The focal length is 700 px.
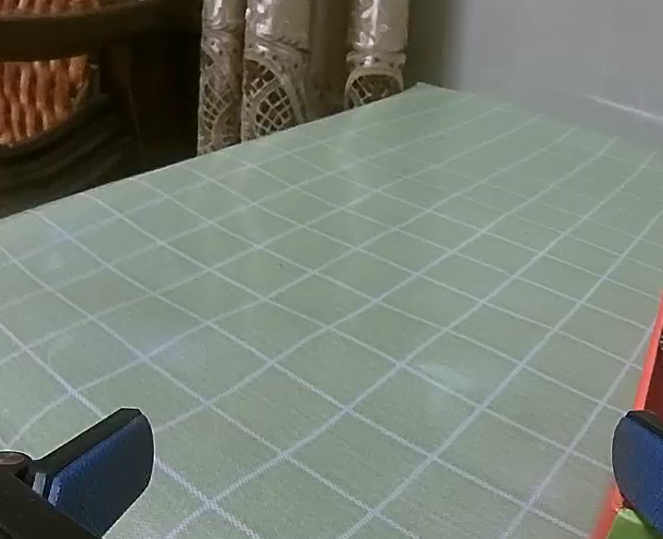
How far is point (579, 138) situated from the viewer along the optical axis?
22.31 inches

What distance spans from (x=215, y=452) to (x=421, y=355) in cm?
9.8

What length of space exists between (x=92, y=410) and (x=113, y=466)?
130mm

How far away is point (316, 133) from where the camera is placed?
1.714ft

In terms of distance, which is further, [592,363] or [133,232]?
[133,232]

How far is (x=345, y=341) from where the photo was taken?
29.0 cm

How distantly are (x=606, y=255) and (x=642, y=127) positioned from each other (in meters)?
0.302

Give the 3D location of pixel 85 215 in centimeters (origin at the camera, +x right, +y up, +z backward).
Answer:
(-13.8, 2.9, -37.6)

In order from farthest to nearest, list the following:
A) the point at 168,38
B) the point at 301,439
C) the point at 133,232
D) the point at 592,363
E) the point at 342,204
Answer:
the point at 168,38 → the point at 342,204 → the point at 133,232 → the point at 592,363 → the point at 301,439

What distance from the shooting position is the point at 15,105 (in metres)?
0.897

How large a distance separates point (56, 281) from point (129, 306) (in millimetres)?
44

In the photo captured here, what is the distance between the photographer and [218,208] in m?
0.395

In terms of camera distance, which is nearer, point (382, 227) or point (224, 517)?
point (224, 517)

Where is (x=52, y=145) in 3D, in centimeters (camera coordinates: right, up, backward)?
(-31.6, 13.6, -74.3)

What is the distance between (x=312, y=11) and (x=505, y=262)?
424 mm

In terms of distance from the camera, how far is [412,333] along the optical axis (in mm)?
296

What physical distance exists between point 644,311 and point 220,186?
0.827 ft

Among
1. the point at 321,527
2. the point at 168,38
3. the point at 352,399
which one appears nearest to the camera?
the point at 321,527

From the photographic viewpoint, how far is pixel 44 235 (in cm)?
35.3

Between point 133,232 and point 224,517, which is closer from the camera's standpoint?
point 224,517

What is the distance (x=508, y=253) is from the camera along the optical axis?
14.46 inches

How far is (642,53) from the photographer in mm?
587

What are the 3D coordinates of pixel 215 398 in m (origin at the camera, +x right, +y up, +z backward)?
(-0.043, -0.047, -0.252)
